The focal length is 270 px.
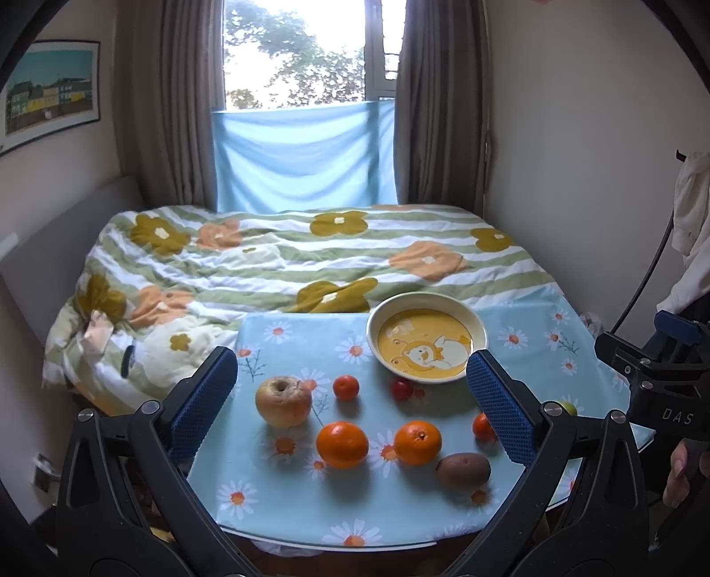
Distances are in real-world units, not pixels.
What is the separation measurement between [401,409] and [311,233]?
3.119 feet

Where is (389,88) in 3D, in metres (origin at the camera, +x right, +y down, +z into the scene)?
(0.217, -1.090, 1.365)

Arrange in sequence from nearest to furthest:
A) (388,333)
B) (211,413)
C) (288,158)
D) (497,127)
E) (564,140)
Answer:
(211,413) → (388,333) → (564,140) → (497,127) → (288,158)

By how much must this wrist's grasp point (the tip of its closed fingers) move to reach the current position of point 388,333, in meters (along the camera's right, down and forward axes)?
(0.060, 0.071, 0.321)

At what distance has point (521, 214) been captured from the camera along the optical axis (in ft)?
3.907

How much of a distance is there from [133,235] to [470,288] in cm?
136.4

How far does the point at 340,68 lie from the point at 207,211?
3.786 ft

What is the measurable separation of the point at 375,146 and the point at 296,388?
154.3 centimetres

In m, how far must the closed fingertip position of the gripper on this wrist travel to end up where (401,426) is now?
0.260

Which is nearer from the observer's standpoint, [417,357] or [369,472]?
[369,472]

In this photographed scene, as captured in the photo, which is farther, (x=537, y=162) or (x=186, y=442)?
(x=537, y=162)

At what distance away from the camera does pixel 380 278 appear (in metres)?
0.880

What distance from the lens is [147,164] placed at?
116.6cm

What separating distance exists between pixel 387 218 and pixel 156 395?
1165 millimetres

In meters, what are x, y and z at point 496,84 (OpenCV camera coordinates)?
(0.804, -1.048, 1.106)

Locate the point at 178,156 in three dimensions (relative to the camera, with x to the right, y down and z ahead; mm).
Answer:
(-984, -647, 1213)

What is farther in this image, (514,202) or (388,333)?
(514,202)

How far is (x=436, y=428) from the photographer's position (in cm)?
28.0

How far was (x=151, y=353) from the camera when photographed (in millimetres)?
589

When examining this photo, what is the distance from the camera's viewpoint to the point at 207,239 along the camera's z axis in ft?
3.825

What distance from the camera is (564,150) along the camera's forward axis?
0.800 metres

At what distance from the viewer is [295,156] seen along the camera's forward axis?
4.959 feet

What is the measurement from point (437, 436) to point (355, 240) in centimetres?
92.2

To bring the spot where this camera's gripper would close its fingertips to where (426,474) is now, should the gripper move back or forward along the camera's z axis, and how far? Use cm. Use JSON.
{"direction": "forward", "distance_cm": 12.3}

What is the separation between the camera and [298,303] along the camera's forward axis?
83.5cm

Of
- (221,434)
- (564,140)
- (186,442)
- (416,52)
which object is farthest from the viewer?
(416,52)

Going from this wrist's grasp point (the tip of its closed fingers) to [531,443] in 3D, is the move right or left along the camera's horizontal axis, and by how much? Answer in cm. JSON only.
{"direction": "right", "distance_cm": 5.3}
